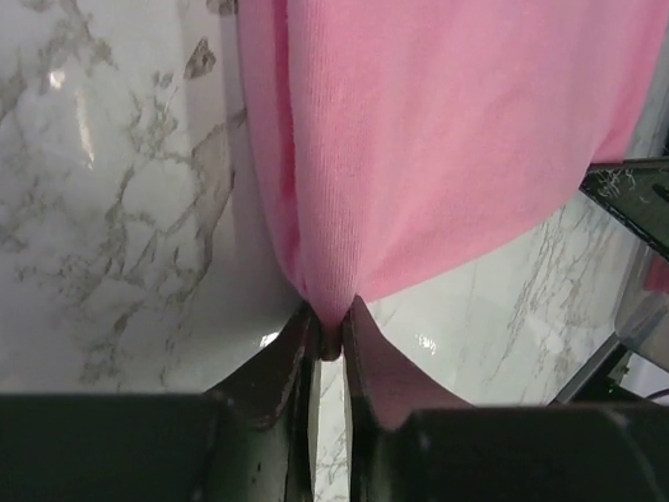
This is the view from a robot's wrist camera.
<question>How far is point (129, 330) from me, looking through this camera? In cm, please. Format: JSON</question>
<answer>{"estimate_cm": 11.1}</answer>
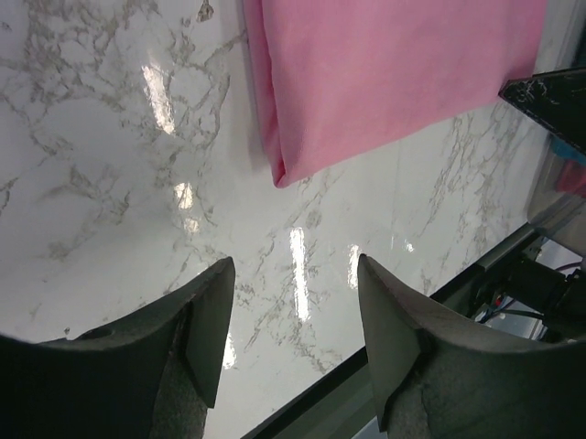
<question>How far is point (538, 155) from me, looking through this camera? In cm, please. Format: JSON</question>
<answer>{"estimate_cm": 42.7}</answer>
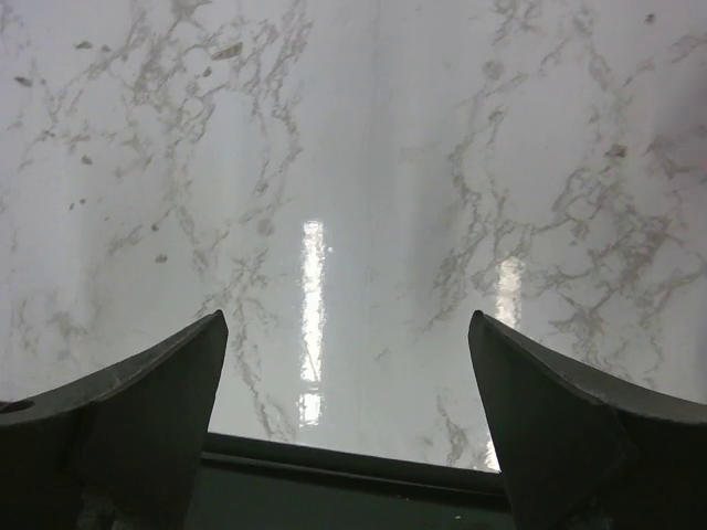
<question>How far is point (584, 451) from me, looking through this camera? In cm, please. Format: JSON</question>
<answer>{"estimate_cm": 7.8}</answer>
